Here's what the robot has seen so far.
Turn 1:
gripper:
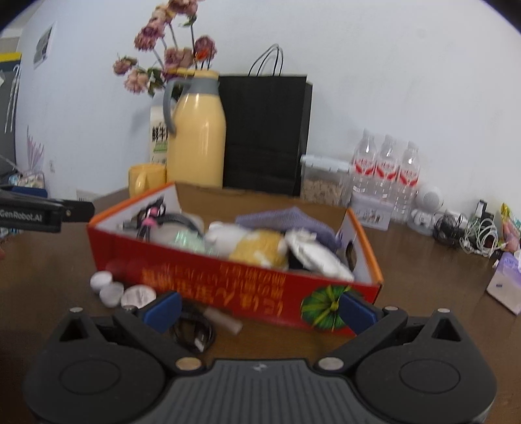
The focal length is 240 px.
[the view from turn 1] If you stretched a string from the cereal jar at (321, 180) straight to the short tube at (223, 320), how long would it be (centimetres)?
41.6 cm

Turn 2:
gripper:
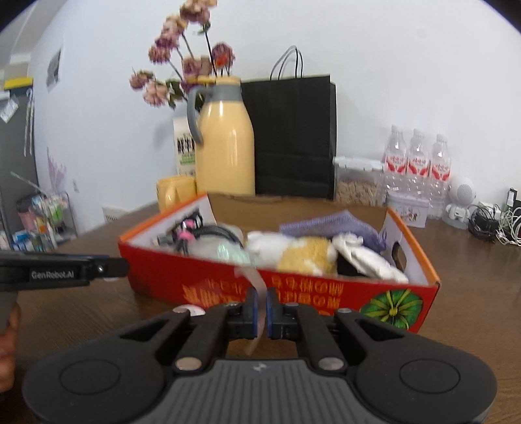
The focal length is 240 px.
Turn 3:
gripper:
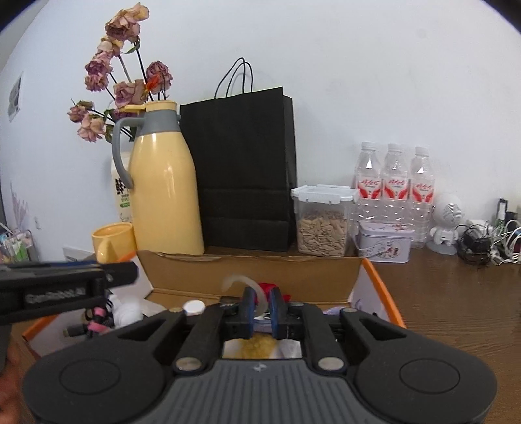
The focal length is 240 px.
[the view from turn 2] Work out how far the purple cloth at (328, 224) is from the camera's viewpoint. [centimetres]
25.3 cm

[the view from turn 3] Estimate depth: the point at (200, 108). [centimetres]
47.2 cm

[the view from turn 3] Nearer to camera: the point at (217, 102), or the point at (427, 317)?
the point at (427, 317)

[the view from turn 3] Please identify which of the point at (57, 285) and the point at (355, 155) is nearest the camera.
the point at (57, 285)

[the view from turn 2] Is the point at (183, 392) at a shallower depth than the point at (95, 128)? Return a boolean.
true

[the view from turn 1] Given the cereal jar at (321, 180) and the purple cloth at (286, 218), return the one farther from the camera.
the cereal jar

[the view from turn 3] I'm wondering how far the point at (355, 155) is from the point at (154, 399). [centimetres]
56.4 cm

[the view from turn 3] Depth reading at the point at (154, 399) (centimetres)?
4.0 cm

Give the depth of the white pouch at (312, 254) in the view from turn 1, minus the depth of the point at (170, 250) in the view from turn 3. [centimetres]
-17.9 cm

